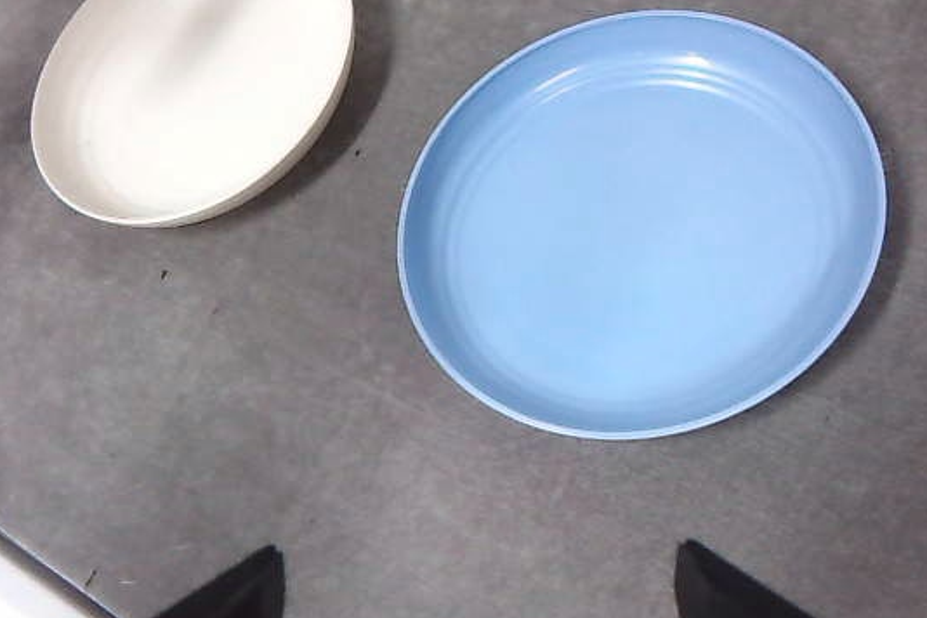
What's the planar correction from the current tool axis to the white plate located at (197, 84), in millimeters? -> left: 159 mm / up: 68 mm
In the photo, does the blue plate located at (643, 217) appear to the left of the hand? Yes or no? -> no
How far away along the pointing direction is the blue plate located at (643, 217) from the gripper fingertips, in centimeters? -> approximately 24.7 cm
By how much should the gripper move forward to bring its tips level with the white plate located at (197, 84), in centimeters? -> approximately 36.9 cm
